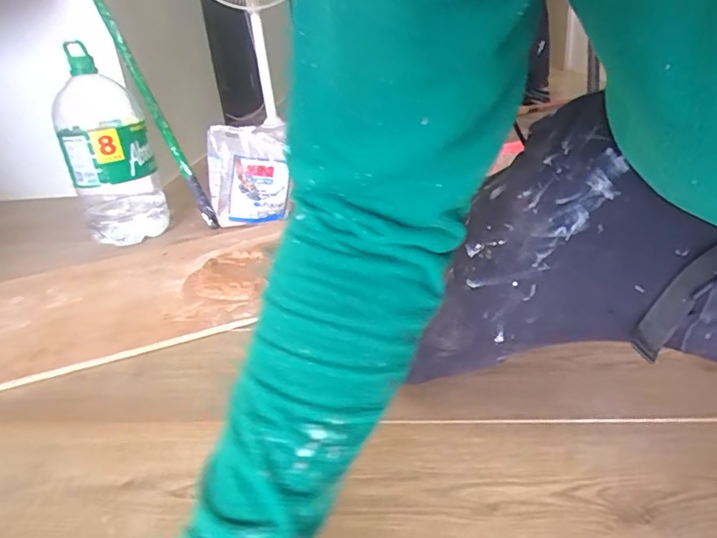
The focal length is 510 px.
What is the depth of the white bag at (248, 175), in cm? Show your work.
Opposite edges: (249, 126), (249, 224)
Physical size ~ 22.3 cm
Apparent size = 224 - 126 = 98 px
Depth = focal length * physical size / apparent size = 510 * 22.3 / 98 = 116.1 cm
